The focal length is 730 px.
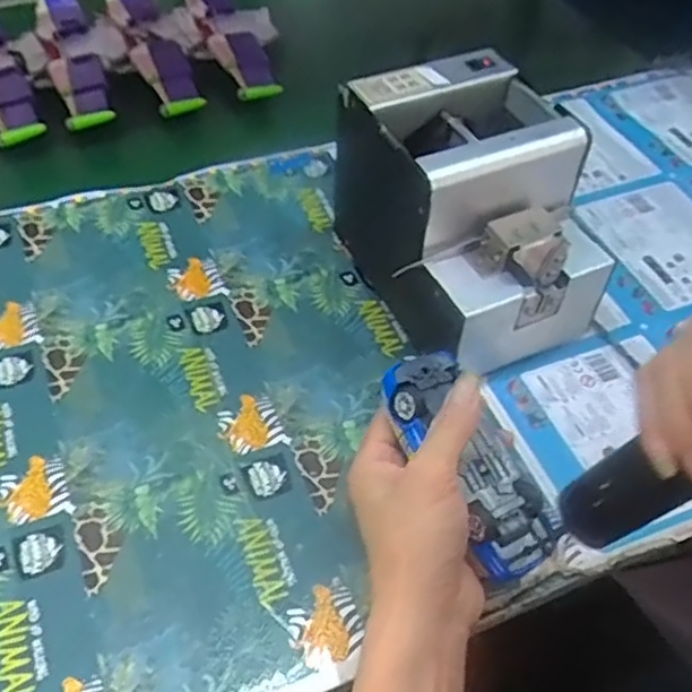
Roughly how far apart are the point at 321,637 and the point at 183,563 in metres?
0.092

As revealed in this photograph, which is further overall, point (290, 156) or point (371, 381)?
point (290, 156)

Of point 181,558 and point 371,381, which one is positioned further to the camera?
point 371,381

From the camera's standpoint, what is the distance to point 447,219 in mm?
504

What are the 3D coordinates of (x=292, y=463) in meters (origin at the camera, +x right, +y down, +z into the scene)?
(-0.035, 0.076, 0.477)

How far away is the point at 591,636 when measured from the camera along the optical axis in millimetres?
605

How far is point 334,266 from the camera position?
0.602 meters

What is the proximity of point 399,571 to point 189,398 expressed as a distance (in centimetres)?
22.3

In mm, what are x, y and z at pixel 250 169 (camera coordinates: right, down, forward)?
(-91, -168, 695)

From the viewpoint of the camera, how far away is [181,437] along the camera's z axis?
1.600ft

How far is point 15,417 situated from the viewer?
49.8cm

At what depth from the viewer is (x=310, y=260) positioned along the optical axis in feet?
1.990

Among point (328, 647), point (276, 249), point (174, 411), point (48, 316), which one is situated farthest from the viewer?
point (276, 249)

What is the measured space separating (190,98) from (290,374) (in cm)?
34.0

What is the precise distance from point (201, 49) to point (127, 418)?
0.476 meters

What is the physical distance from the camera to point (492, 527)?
0.382 meters

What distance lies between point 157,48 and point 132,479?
20.60 inches

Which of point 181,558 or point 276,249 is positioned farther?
point 276,249

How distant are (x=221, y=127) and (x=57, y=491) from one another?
0.507 m

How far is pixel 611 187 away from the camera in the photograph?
0.650 m

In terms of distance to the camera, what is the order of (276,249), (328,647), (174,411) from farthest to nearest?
(276,249) > (174,411) > (328,647)

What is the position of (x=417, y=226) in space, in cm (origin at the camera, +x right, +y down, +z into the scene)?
(4.8, -7.9, 48.5)

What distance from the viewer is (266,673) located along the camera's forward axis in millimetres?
394
